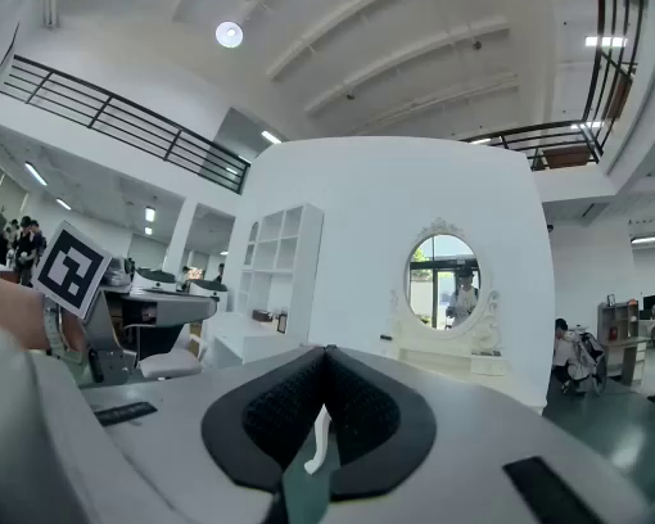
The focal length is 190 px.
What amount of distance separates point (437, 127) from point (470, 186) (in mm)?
4795

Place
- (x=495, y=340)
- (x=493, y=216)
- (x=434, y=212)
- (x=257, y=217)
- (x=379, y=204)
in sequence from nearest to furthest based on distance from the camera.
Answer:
(x=495, y=340) → (x=493, y=216) → (x=434, y=212) → (x=379, y=204) → (x=257, y=217)

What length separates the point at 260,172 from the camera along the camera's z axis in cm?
311.9

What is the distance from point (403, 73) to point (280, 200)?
4.359 m

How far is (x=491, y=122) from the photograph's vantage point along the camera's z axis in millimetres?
3362

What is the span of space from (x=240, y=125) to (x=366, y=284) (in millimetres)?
5084

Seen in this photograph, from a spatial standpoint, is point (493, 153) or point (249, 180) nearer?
point (493, 153)

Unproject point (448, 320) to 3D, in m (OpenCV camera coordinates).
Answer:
(0.686, 0.340, 0.983)

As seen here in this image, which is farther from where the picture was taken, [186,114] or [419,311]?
[186,114]

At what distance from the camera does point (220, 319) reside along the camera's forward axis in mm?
1821

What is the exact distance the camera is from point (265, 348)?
131.2 centimetres

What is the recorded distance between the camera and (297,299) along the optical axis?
5.114ft

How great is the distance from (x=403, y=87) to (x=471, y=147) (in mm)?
4295

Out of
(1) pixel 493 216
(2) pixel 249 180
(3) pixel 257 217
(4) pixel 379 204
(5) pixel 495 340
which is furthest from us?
(2) pixel 249 180

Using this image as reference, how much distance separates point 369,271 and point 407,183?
2.400 ft

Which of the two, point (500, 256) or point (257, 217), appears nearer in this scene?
point (500, 256)

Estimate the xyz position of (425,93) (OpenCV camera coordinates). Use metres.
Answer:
(2.455, -4.142, 3.492)

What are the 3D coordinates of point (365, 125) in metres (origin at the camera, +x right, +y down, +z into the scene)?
(1.078, -3.848, 4.671)

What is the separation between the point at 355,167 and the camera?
5.632 ft

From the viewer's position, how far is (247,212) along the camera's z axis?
2.996m

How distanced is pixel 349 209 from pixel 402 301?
2.931 feet

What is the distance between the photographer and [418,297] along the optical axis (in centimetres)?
112.8

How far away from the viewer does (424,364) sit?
976 millimetres
